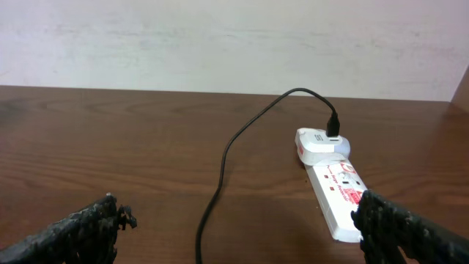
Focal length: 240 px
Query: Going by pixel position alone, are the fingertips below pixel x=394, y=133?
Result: yes
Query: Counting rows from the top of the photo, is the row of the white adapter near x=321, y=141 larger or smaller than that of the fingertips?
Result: smaller
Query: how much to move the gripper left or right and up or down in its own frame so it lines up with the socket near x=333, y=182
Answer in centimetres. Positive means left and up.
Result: -13.4, -12.3
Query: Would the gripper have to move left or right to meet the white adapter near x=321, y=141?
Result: right
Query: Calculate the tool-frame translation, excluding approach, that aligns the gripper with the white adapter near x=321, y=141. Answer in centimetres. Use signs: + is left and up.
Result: -12.6, -8.3
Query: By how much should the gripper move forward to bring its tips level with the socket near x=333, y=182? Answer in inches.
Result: 7.4
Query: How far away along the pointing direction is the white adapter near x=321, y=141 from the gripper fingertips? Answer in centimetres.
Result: 23.2
